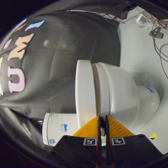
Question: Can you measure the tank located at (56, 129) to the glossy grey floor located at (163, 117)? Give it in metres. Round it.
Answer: 0.64 metres

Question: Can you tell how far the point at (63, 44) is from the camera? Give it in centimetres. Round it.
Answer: 61 centimetres

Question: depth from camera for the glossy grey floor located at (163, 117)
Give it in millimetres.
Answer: 202 millimetres

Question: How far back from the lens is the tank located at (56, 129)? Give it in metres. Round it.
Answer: 0.40 metres

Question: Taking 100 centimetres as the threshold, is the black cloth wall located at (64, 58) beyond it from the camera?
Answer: nope

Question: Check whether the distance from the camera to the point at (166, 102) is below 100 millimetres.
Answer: nope

